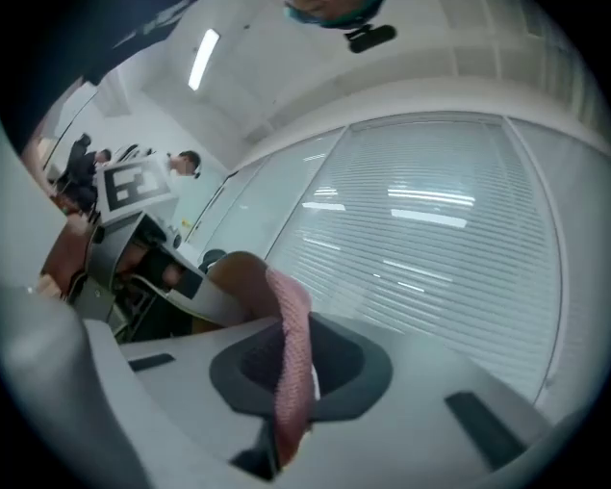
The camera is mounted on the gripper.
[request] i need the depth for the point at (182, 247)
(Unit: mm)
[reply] 1375 millimeters
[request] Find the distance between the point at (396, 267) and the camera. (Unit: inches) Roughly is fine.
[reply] 14 inches
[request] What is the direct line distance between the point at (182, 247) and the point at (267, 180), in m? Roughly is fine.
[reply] 1.25 meters
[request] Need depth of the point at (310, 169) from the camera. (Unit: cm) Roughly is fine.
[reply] 86 centimeters
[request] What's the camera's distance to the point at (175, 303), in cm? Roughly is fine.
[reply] 8 centimeters
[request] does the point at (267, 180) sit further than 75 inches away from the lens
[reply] No
